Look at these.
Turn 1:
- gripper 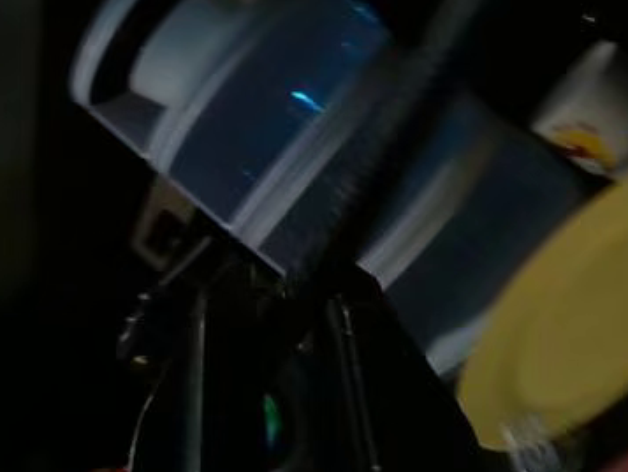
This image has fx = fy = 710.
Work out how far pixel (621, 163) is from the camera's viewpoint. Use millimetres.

554 mm

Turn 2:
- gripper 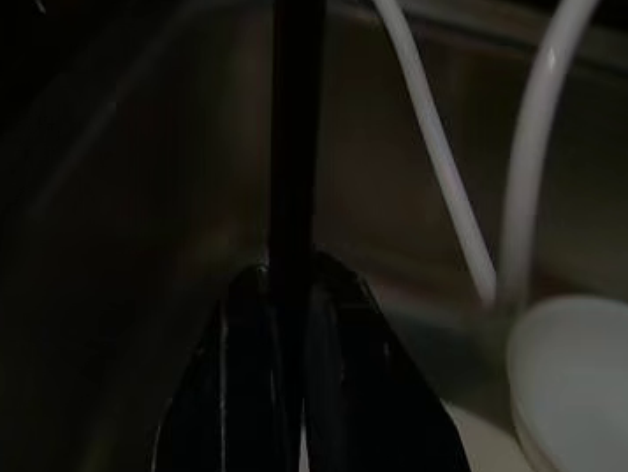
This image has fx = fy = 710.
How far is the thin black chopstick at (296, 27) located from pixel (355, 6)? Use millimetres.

316 mm

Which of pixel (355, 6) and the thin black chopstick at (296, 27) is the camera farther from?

pixel (355, 6)

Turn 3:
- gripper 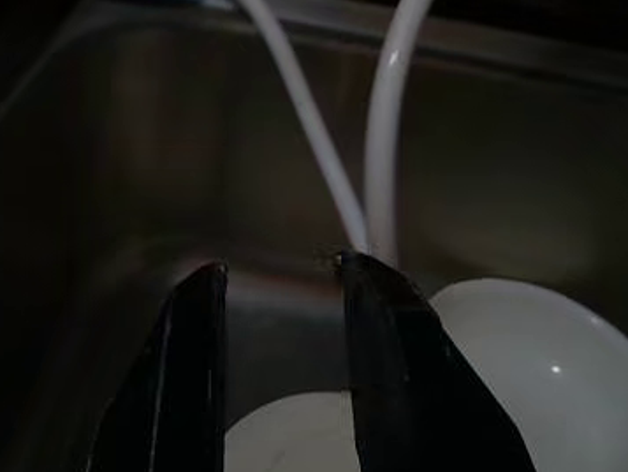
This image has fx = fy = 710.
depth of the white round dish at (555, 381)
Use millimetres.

427 mm

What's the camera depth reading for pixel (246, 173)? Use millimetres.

410 mm

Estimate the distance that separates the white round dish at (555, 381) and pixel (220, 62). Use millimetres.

260 mm

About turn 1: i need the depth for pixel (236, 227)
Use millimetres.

624 mm

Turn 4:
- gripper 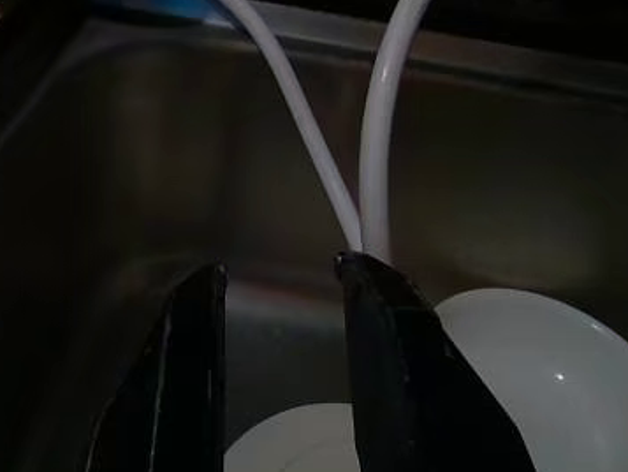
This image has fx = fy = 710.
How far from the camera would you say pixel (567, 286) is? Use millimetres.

475 mm

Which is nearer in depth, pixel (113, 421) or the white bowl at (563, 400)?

pixel (113, 421)

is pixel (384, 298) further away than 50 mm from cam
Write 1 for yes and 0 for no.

1

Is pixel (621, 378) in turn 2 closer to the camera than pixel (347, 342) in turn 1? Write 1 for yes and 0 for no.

0

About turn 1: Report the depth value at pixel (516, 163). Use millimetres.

605 mm

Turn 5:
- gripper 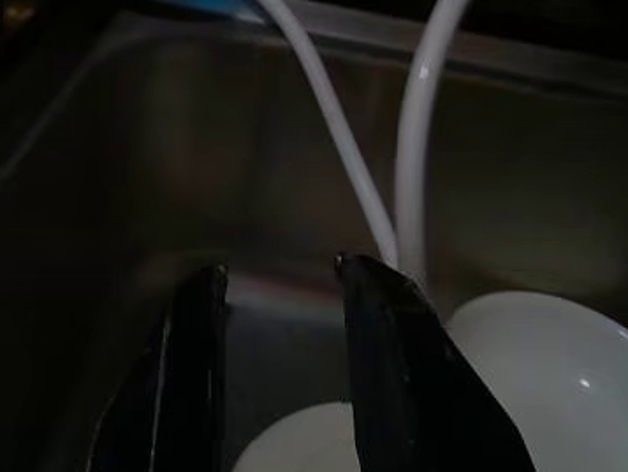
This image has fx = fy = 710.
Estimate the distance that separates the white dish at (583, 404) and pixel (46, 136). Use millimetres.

326 mm

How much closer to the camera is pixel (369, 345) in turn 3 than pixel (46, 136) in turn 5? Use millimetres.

191 mm

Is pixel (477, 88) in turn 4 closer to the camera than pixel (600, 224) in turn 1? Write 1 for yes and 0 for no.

1

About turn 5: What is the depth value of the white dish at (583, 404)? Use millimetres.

427 mm

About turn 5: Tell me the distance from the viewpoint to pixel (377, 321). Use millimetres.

90 mm

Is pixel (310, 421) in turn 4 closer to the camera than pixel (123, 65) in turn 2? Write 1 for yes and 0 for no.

0

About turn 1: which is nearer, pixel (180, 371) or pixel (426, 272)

pixel (180, 371)

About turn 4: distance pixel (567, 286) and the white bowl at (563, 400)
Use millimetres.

80 mm

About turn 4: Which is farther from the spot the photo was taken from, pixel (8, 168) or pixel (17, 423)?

pixel (17, 423)

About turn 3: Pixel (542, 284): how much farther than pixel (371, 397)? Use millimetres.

386 mm

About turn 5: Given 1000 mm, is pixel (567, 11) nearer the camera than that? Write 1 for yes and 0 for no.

1

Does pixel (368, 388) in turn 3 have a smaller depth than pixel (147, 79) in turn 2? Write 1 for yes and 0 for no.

1

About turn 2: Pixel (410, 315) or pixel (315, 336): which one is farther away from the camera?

pixel (410, 315)

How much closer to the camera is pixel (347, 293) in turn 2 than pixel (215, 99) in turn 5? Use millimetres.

300 mm

